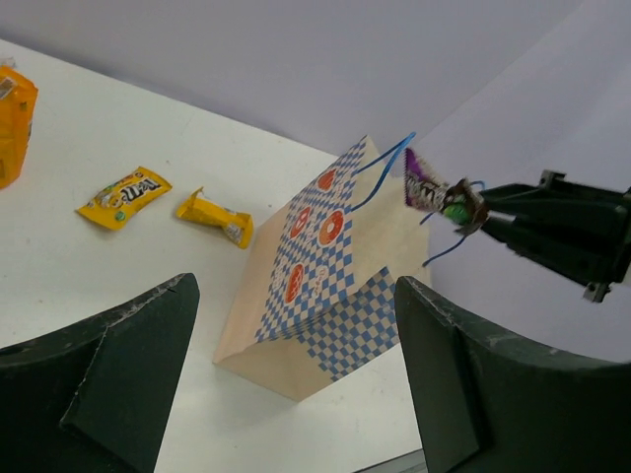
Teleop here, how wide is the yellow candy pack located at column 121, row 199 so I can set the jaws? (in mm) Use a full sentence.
A grasp on the yellow candy pack located at column 121, row 199 requires a jaw opening of about 51 mm.
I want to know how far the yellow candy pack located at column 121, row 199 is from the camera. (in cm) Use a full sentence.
From where the picture was taken, the yellow candy pack located at column 121, row 199 is about 54.8 cm away.
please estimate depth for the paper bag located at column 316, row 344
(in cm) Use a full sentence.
The distance from the camera to the paper bag located at column 316, row 344 is 50.9 cm.
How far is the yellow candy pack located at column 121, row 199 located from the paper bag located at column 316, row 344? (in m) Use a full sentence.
The real-world distance between the yellow candy pack located at column 121, row 199 and the paper bag located at column 316, row 344 is approximately 0.341 m.
